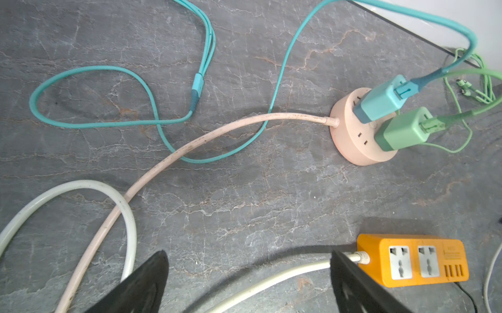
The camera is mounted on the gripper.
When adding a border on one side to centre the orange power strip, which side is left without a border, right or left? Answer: left
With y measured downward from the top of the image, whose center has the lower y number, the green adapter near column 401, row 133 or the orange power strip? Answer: the green adapter
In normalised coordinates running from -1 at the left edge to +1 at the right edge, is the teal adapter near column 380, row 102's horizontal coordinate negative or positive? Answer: positive
